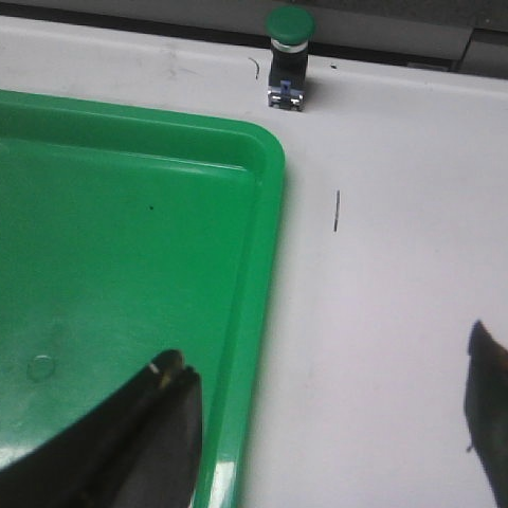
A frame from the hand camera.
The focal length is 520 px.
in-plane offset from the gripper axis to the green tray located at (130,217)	Left: 142mm; down: 46mm.
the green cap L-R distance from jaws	Left: 26mm.
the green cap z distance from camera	388mm.
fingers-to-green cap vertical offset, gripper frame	Up: 84mm.
